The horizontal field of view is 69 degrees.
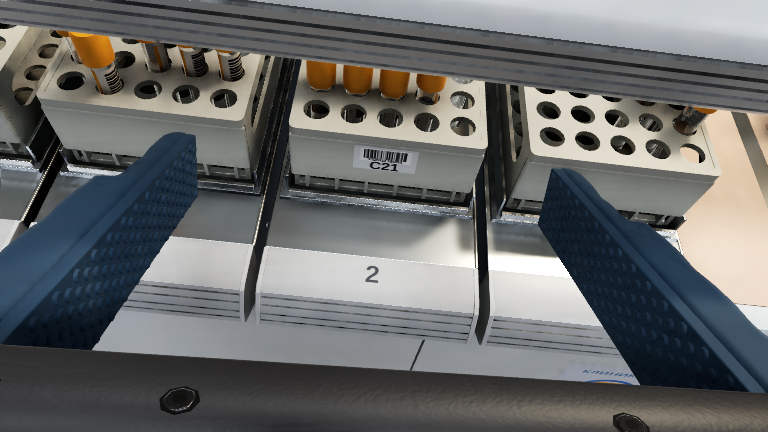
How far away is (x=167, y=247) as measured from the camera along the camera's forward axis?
1.052 ft

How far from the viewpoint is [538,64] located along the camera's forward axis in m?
0.15

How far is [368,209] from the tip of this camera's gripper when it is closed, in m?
0.14

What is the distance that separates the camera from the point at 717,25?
13.0cm

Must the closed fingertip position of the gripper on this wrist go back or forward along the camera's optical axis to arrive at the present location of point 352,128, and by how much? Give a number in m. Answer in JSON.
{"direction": "forward", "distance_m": 0.096}

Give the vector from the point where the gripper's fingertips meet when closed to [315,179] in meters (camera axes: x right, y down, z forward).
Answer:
(-0.039, -0.010, 0.140)

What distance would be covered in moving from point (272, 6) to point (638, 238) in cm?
11.4

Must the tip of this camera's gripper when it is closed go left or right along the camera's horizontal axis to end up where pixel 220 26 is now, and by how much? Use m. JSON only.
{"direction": "left", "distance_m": 0.038}

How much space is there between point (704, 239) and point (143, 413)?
1.506ft

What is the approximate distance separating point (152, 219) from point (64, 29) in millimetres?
57

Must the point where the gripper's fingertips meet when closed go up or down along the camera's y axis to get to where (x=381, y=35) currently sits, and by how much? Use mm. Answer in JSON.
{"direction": "up", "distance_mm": 32}

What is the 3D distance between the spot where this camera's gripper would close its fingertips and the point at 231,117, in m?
0.13

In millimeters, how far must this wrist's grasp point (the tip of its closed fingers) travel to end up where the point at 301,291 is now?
128

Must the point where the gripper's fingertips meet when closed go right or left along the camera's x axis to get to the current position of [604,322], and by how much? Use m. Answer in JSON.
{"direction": "right", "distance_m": 0.065}

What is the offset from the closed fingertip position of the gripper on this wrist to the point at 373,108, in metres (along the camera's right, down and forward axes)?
(-0.002, -0.048, 0.106)

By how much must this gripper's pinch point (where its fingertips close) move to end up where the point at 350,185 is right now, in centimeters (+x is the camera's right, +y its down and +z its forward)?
(-1.7, -0.6, 14.0)

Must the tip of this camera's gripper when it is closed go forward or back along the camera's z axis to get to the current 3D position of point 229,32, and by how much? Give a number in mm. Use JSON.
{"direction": "back", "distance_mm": 63}

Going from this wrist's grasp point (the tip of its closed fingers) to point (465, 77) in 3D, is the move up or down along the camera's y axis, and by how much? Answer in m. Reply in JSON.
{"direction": "up", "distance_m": 0.027}

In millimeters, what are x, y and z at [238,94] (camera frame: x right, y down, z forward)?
(-80, -67, 310)

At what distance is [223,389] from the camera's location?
0.07 m
